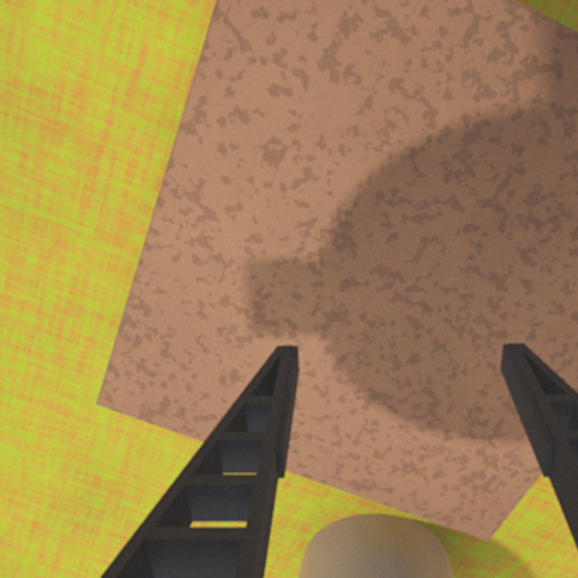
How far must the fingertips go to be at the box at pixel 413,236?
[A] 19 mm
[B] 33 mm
[B]
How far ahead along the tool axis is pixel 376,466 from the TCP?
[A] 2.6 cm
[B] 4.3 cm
[A]
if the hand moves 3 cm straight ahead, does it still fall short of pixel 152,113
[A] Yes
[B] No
[A]
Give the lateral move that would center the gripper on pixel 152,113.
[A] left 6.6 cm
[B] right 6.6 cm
[A]
